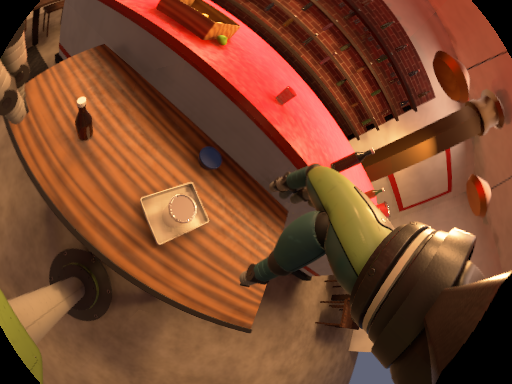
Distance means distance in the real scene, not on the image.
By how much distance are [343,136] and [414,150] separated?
1.099 m

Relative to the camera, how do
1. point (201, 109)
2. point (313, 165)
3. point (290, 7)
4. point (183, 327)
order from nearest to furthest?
1. point (313, 165)
2. point (201, 109)
3. point (183, 327)
4. point (290, 7)

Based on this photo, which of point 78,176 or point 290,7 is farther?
point 290,7

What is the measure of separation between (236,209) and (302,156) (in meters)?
0.385

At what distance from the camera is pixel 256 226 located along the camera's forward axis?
2.723 feet

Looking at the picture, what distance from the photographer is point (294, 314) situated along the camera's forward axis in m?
1.862

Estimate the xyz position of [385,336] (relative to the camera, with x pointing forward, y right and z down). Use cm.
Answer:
(3.1, 4.2, 4.7)

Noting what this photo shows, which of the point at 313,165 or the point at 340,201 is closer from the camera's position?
the point at 340,201

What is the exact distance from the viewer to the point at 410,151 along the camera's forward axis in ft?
5.252

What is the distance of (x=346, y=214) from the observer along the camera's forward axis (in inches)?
3.15

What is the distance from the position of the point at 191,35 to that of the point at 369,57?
2634mm

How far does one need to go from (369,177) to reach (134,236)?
8.800 ft

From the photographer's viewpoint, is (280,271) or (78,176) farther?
(78,176)

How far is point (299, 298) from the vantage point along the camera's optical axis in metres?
2.018

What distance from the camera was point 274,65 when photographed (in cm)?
111.0

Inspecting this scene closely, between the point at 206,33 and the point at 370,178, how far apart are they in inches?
100.45

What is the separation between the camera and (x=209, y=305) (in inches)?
21.37

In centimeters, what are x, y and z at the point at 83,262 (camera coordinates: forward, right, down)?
(71.0, -120.6, 49.3)

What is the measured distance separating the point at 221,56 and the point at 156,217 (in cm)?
78.8

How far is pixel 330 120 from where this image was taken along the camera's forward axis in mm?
1570

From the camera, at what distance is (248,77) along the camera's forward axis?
746 millimetres

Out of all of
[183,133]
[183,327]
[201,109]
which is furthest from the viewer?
[183,327]

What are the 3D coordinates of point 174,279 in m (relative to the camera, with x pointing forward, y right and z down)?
(0.502, -0.281, 0.302)
